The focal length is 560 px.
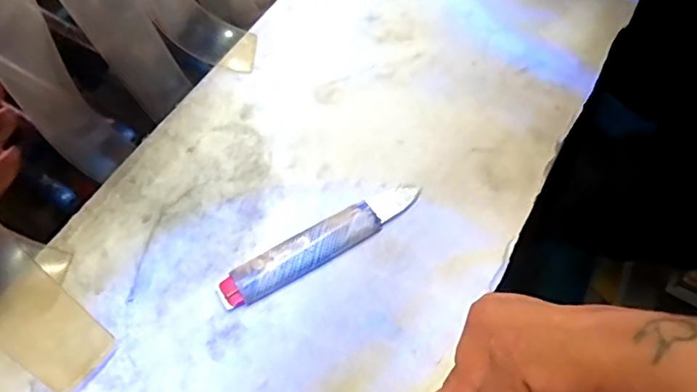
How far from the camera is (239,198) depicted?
428mm

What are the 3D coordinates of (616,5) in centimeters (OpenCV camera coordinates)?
(26.4, -18.8, 54.9)

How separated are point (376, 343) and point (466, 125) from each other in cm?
19.9

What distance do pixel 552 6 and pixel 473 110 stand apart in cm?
14.5

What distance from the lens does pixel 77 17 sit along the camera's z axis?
359mm

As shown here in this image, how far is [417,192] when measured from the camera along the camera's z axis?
44.0cm

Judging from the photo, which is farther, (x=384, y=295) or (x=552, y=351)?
(x=384, y=295)

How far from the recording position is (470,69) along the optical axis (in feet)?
1.631

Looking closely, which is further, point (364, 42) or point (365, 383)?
point (364, 42)

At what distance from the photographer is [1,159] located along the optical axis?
0.419m

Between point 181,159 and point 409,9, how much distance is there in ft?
0.835

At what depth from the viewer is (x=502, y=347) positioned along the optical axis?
0.687 ft

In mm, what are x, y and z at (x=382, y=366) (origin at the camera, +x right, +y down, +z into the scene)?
(23, 116, 377)

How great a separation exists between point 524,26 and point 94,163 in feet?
1.342

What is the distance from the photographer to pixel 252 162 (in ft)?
1.455

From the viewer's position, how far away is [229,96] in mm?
467

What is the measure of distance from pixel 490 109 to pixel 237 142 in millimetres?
219

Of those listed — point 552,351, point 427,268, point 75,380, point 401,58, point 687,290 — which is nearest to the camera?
point 552,351

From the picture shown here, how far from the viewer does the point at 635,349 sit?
0.202m

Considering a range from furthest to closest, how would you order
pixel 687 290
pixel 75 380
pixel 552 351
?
pixel 687 290 → pixel 75 380 → pixel 552 351

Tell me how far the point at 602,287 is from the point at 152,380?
86.9 cm

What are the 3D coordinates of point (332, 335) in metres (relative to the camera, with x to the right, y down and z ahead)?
(-0.011, 0.097, 0.385)

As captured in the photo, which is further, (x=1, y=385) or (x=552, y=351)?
(x=1, y=385)
